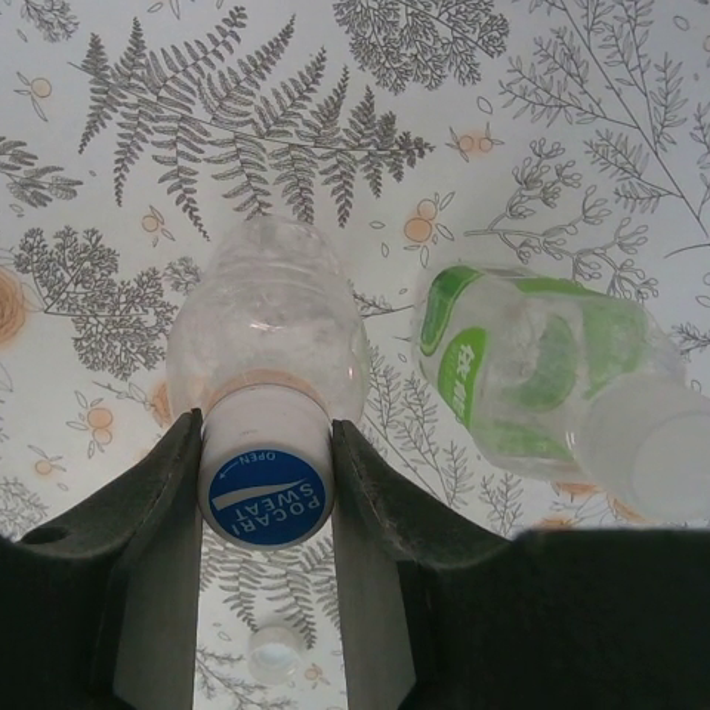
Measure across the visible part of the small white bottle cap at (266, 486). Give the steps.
Physical size ≈ 3.6 cm
Opposite edges: (266, 385), (266, 549)
Apparent size = 549 − 385 = 164 px
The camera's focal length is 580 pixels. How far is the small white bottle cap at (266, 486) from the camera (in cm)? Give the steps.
Distance = focal length × physical size / apparent size = 580 × 3.6 / 164 = 12.7 cm
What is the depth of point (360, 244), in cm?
27.6
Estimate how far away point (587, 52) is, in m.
0.254
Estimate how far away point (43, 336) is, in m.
0.284
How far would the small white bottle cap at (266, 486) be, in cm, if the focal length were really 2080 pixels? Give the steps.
Distance = focal length × physical size / apparent size = 2080 × 3.6 / 164 = 45.7 cm
